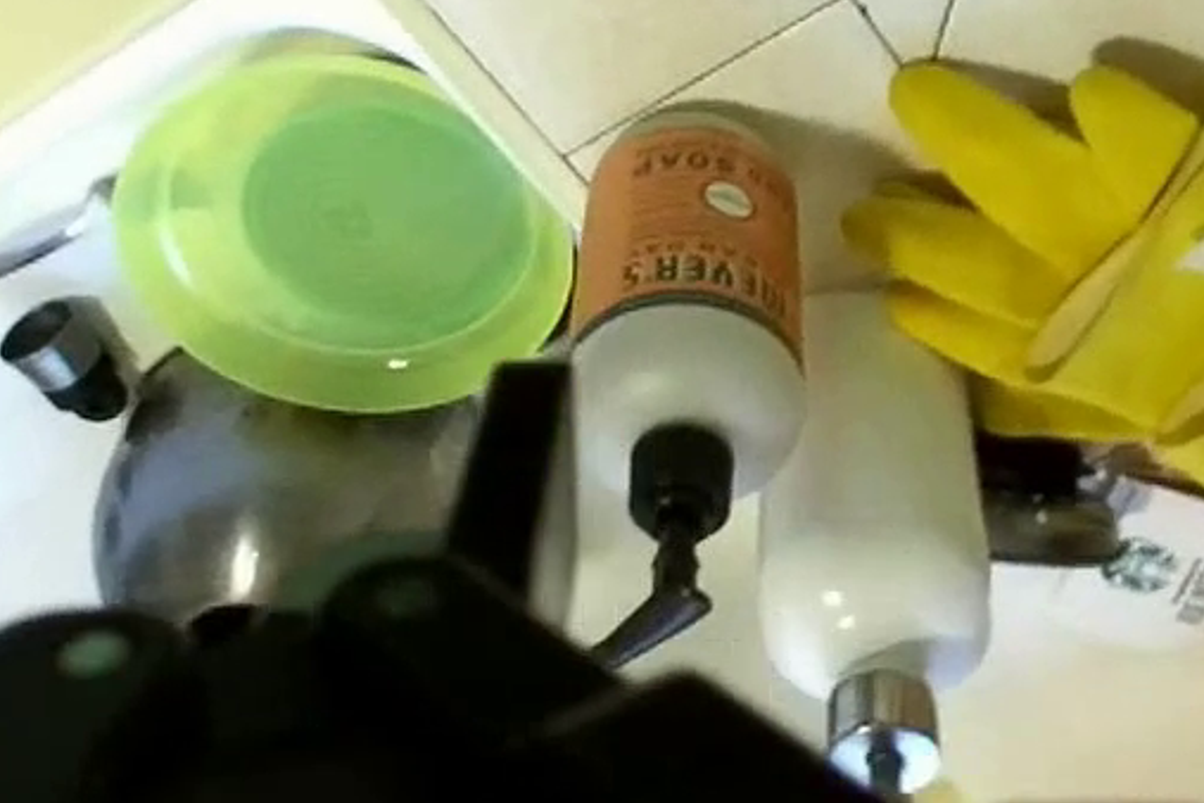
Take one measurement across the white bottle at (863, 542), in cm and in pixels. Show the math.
True span ≈ 6.6 cm
Edges: (761, 542), (986, 542)
Span in pixels = 986 - 761 = 225 px
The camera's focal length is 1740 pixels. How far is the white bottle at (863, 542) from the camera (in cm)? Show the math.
Distance = focal length * true span / span in pixels = 1740 * 6.6 / 225 = 51.0 cm
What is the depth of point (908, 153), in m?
0.551
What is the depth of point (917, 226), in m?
0.533
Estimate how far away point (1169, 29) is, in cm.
52.0
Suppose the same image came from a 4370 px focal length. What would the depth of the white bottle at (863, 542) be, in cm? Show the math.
Distance = focal length * true span / span in pixels = 4370 * 6.6 / 225 = 128.2 cm
